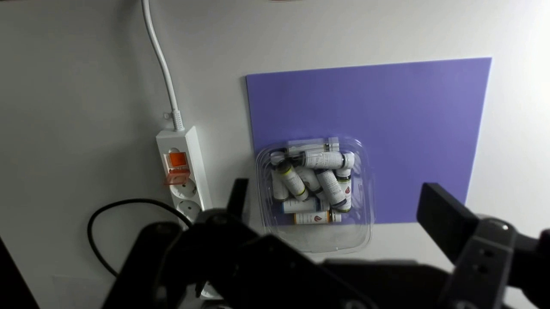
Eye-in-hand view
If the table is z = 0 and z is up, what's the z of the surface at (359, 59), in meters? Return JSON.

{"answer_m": 0.00}

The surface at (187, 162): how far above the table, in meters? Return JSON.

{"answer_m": 0.04}

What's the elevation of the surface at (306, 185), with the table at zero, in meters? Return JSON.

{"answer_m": 0.02}

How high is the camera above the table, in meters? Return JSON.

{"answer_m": 0.44}

